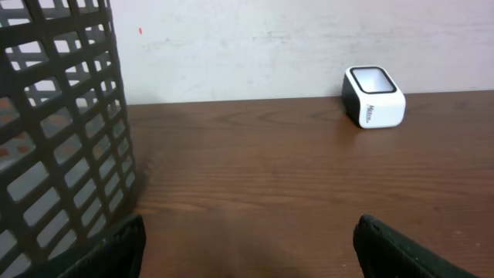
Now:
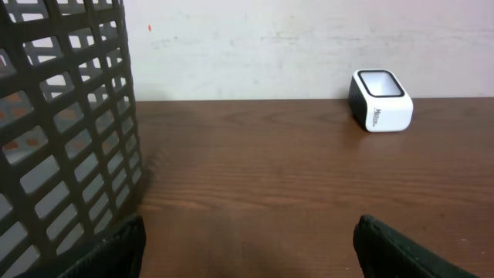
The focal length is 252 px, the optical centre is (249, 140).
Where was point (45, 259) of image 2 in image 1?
[38, 265]
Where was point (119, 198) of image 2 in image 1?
[112, 202]
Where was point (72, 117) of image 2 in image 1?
[60, 122]
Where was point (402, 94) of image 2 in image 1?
[394, 90]
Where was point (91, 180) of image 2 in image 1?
[82, 185]
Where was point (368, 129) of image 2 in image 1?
[362, 125]
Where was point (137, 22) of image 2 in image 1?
[127, 25]
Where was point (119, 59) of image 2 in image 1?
[108, 63]
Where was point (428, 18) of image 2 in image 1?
[418, 14]
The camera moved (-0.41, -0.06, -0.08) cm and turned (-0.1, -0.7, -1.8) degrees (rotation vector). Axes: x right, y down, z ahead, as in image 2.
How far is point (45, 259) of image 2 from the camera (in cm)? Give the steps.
Same point in image 1: (38, 265)
Lens distortion: small
With the camera's turn undone = (38, 265) rotated by (0.1, 0.7, 1.8) degrees = (40, 257)
Parallax in x = 40 - 45 = -5 px, too small to triangulate
Depth by eye ≈ 17.5 cm
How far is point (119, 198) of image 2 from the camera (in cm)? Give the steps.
Same point in image 1: (112, 202)
Lens distortion: small
With the camera's turn undone = (112, 202) rotated by (0.1, 0.7, 1.8) degrees = (114, 197)
Parallax in x = 114 - 119 = -5 px, too small to triangulate
Depth by eye ≈ 26.5 cm
